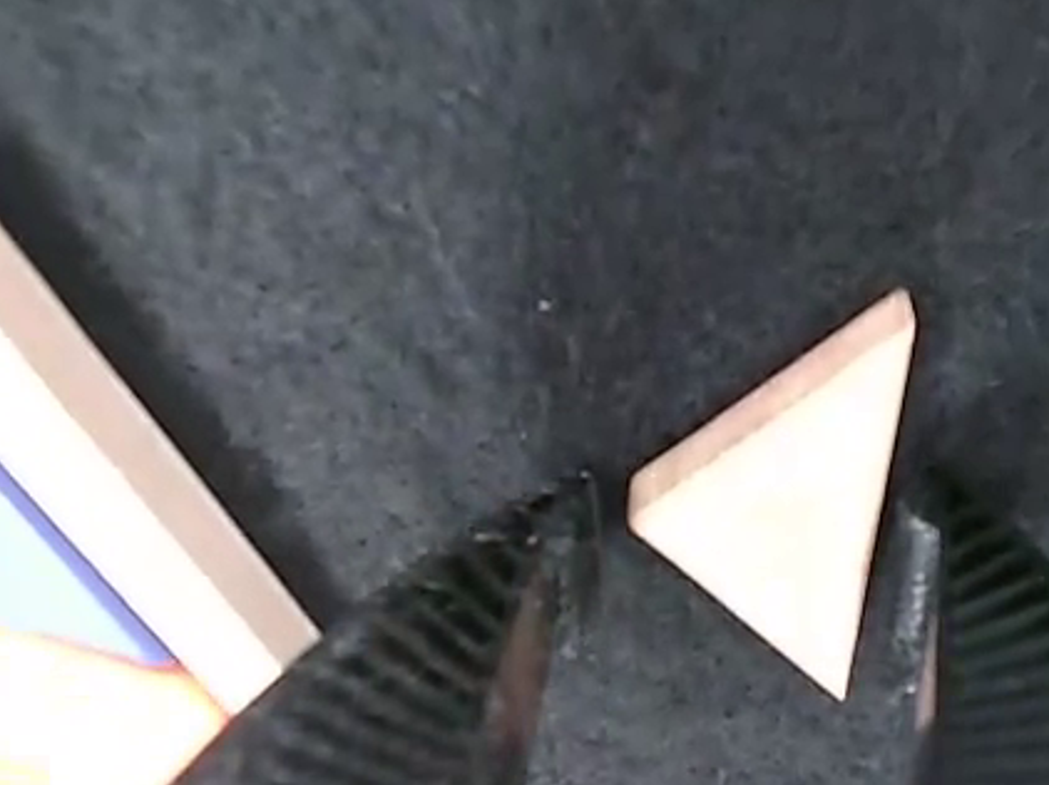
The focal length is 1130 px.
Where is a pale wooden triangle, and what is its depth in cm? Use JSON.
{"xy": [789, 488], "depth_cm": 11.3}
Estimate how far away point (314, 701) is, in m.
0.093
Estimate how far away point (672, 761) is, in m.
0.144
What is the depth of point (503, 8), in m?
0.091
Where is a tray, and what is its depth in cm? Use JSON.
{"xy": [63, 426], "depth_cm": 10.3}
